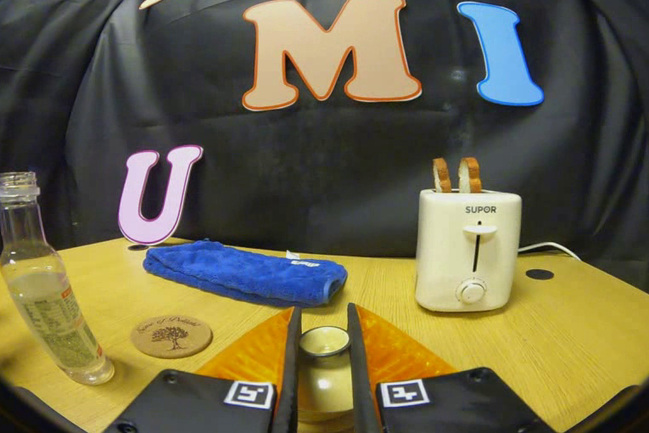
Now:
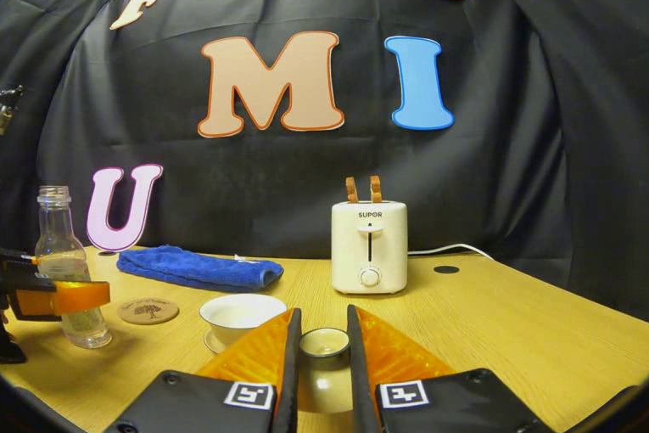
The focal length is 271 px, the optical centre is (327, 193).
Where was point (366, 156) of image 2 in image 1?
[449, 134]
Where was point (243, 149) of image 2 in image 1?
[298, 124]
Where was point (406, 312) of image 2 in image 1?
[512, 335]
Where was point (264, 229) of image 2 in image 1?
[322, 220]
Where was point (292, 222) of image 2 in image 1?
[357, 211]
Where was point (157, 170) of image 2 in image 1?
[196, 151]
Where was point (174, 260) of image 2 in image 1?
[212, 260]
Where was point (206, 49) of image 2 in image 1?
[249, 13]
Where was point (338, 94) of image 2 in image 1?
[412, 60]
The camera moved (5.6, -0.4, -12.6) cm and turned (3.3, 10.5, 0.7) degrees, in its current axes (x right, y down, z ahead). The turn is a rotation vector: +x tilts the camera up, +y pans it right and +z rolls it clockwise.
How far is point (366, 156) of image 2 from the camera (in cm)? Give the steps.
Match in image 1: (449, 134)
Lens distortion: too large to triangulate
Estimated depth ~ 72.2 cm
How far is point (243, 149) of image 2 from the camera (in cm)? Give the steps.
Match in image 1: (298, 124)
Lens distortion: too large to triangulate
Estimated depth ~ 71.8 cm
